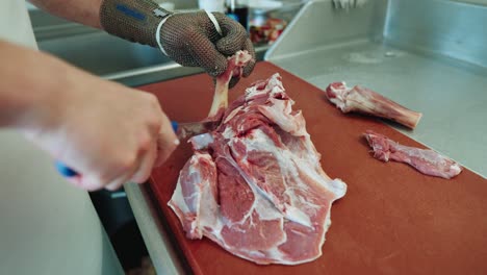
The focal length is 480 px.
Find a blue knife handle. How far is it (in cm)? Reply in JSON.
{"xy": [74, 173], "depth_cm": 47.3}
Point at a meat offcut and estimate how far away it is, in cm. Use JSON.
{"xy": [258, 182], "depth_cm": 72.4}
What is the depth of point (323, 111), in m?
1.00
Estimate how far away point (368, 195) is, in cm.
76.0
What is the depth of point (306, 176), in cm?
75.8
